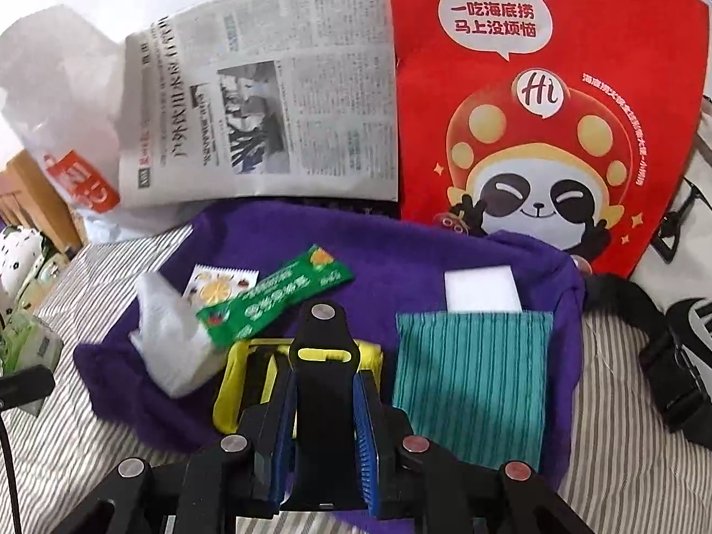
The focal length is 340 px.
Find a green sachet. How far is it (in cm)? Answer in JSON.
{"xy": [240, 317], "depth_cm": 25.1}
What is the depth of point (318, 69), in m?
0.212
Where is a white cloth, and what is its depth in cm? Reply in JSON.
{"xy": [179, 354], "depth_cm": 22.2}
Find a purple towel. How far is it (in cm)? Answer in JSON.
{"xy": [398, 263], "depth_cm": 27.2}
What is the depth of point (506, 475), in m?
0.064
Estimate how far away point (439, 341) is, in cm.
18.1
